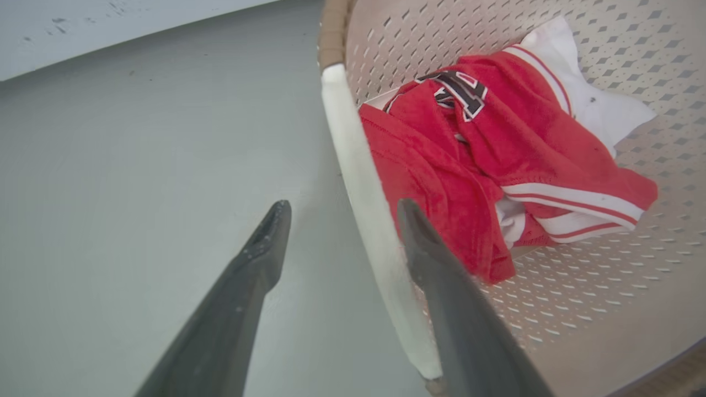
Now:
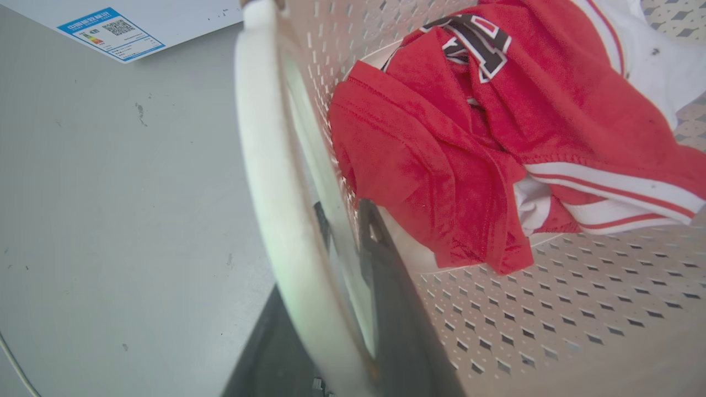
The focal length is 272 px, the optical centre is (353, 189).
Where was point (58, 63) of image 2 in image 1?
out of view
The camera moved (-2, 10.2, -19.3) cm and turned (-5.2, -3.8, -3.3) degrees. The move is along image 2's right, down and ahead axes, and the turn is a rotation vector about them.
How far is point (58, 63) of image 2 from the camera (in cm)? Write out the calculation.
Match in image 1: out of view, so can't triangulate
Depth by eye ≈ 46.3 cm
